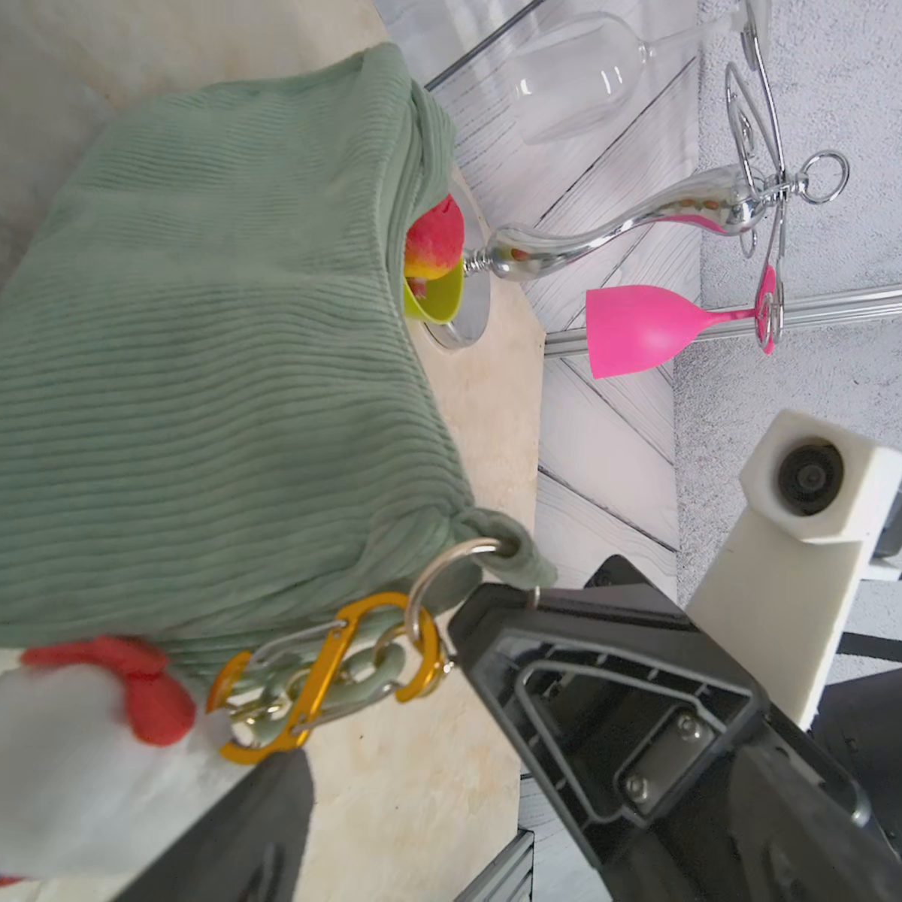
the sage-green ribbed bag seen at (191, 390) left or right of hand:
Left
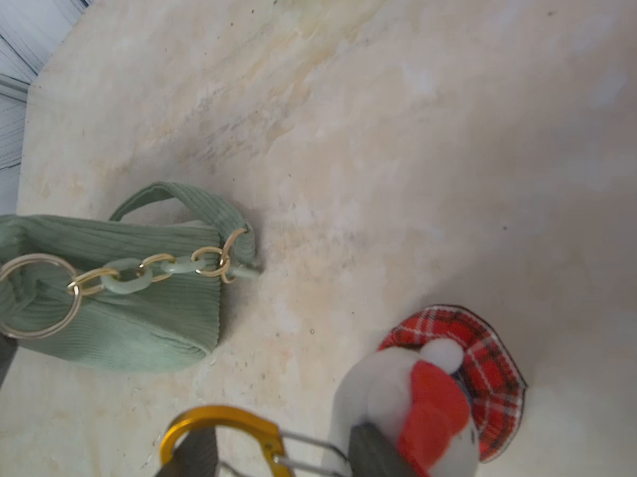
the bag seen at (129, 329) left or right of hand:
Left
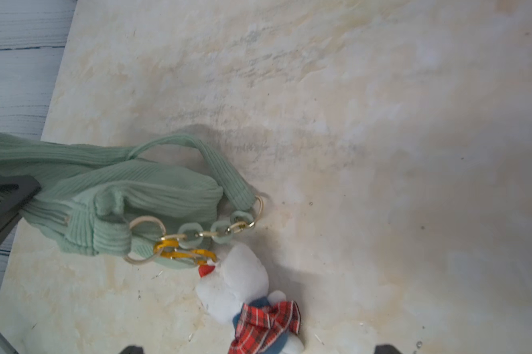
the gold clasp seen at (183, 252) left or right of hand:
Left
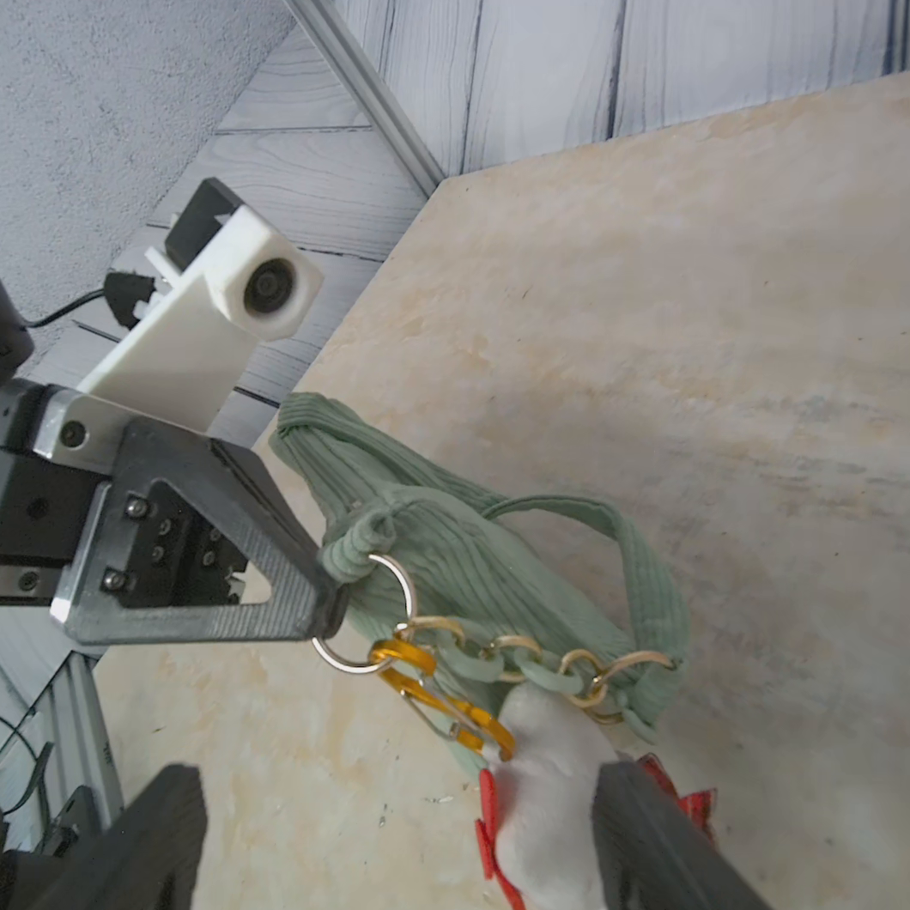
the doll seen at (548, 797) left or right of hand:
Right
